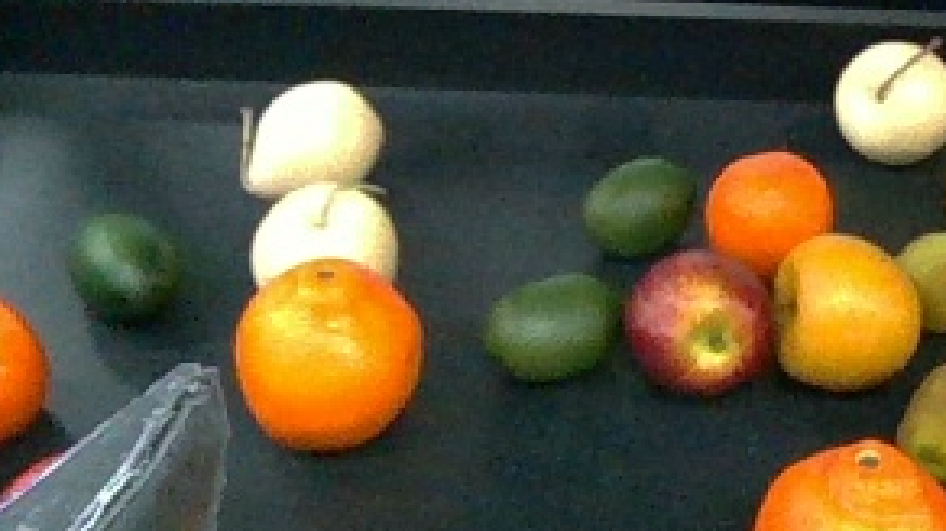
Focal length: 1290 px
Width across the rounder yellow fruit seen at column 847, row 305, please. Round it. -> 8 cm.
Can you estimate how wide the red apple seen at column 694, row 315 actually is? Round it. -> 8 cm.
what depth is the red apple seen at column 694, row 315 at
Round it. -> 68 cm.
